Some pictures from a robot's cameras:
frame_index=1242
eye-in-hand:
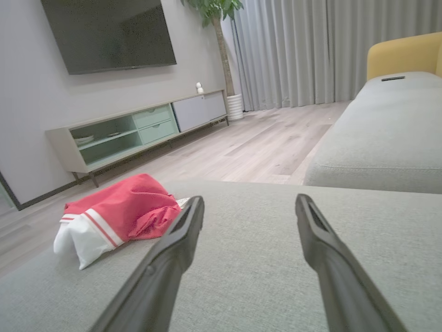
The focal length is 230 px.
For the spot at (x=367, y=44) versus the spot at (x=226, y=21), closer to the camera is the spot at (x=367, y=44).
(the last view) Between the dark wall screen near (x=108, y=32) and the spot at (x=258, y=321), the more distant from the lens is the dark wall screen near (x=108, y=32).
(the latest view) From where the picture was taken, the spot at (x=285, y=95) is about 3.8m away.
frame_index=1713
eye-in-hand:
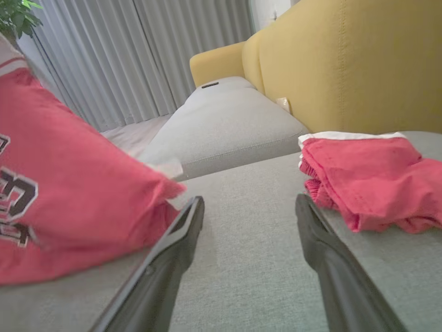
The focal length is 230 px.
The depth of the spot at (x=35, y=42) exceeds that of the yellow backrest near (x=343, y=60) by 3.0m.
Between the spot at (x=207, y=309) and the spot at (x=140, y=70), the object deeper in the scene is the spot at (x=140, y=70).
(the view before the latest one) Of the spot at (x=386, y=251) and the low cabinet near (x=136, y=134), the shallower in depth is the spot at (x=386, y=251).
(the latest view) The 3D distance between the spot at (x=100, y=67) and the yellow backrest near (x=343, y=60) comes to 3.9m.
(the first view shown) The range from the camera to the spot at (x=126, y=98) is 2.5m.
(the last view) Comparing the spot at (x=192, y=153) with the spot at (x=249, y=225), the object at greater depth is the spot at (x=192, y=153).
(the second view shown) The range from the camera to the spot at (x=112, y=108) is 3.8m.
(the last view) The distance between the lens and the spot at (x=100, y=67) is 3.6m.
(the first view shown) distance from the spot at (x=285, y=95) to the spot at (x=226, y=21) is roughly 1.5m
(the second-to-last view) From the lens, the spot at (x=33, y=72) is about 1.9m away.
